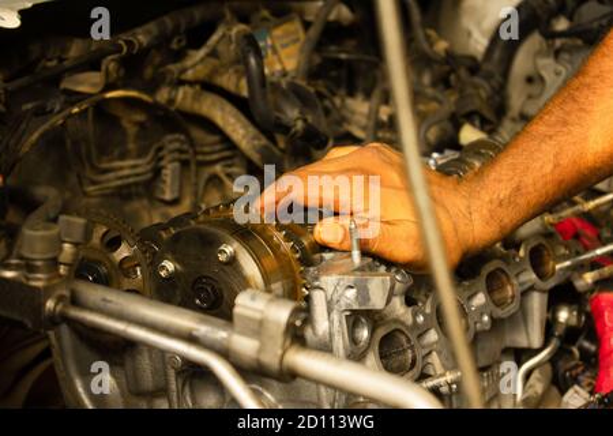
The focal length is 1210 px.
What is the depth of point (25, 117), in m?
1.287
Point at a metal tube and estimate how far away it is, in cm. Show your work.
Location: (166, 346)
Endpoints: (60, 303), (262, 403)
Size in pixels = √((262 - 60)² + (403 - 303)²) = 225 px
Actual size ≈ 17.7 cm
Distance from the camera = focal length × actual size / size in pixels = 1210 × 17.7 / 225 = 95.2 cm
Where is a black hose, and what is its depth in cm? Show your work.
Location: (256, 82)
Endpoints: (247, 33), (266, 130)
Size in pixels = √((266 - 247)² + (130 - 33)²) = 99 px
Actual size ≈ 11.8 cm
Distance from the camera = focal length × actual size / size in pixels = 1210 × 11.8 / 99 = 144.2 cm
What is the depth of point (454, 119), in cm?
160.1
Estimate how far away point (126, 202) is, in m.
1.506
